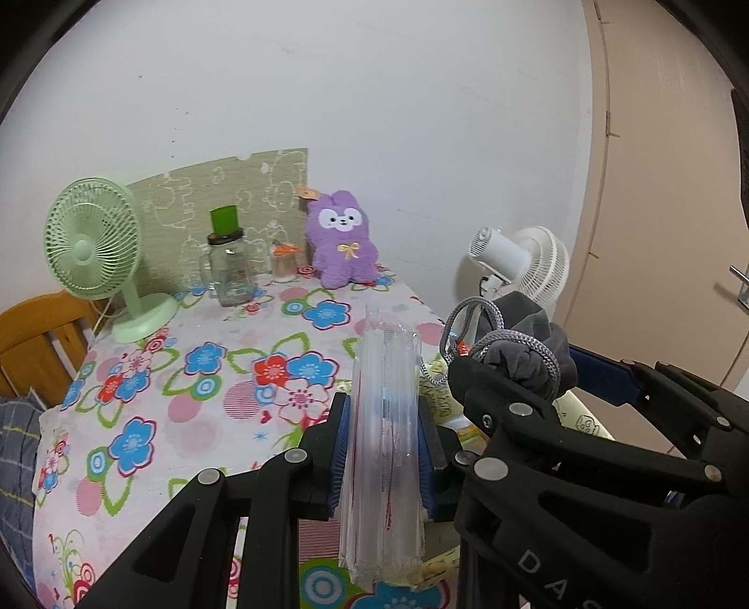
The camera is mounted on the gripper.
<question>Which side, right or left, should the arm veer to avoid clipping the white fan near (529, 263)?</question>
<answer>left</answer>
<question>Which side edge, right or left, could the white fan reach only after the longer sideways trip?</question>
<answer>left</answer>
